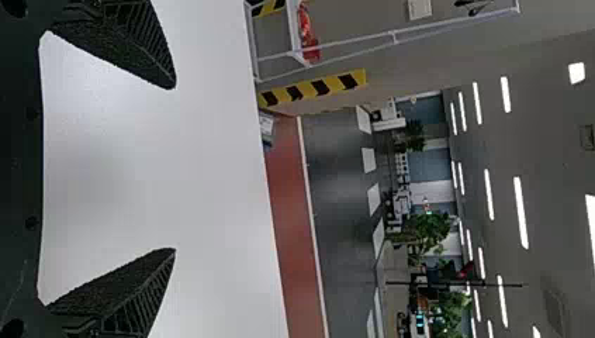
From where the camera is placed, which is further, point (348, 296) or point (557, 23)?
point (348, 296)

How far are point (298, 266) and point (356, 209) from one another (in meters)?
2.717

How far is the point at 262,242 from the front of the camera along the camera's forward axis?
1.477ft

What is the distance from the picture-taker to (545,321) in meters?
4.916

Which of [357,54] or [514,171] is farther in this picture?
[514,171]

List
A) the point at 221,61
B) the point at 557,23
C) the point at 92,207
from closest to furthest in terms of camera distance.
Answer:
1. the point at 92,207
2. the point at 221,61
3. the point at 557,23

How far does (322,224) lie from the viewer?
360.8 centimetres

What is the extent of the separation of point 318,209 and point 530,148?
363.7 cm

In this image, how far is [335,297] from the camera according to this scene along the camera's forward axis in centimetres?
378.0

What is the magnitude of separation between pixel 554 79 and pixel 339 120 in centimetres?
280.4

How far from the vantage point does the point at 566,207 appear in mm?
3769

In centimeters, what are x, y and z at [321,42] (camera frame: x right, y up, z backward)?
(15.9, 83.9, -202.0)

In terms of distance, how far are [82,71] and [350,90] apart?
6.715ft

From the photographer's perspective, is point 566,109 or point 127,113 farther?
point 566,109

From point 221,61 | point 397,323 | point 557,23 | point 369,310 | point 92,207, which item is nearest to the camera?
point 92,207

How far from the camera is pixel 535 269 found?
5.071 meters

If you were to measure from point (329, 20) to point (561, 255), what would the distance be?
446.9 cm

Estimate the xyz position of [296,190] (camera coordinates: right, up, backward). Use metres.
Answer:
(-0.013, -0.215, -3.022)

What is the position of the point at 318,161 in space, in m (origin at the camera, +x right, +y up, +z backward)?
(0.258, 0.095, -3.726)

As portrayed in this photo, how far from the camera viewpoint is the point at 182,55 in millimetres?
335

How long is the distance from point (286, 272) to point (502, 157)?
5.661m

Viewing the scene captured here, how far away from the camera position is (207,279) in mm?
337

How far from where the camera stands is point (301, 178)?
3221 millimetres
